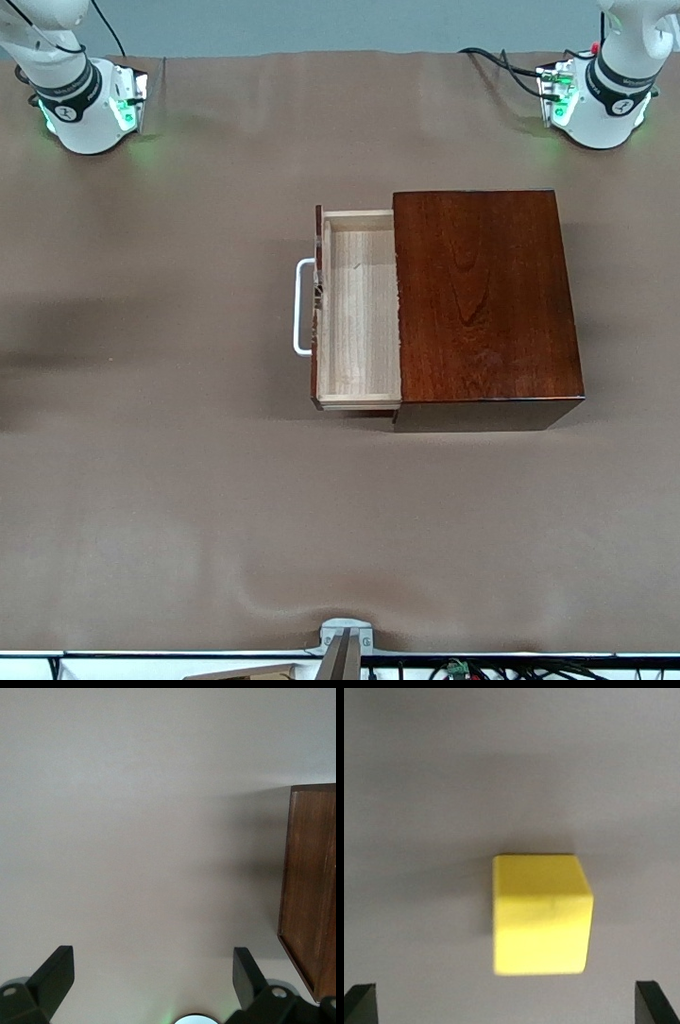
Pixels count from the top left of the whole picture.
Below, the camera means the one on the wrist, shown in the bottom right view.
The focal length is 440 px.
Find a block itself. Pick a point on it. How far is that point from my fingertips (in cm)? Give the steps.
Where the fingertips would meet: at (507, 990), depth ≈ 16.4 cm
Block itself: at (542, 914), depth ≈ 21.5 cm
Forward = object depth - fingertip depth = 21.5 - 16.4 = 5.1 cm
Right of the fingertips ≈ 1.4 cm
Down from the fingertips ≈ -1.9 cm
Distance = √(forward² + right² + down²) = √(5.1² + 1.4² + (-1.9)²) = 5.6 cm
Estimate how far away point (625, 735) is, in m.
0.232
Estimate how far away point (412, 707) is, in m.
0.217
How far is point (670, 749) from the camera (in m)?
0.237
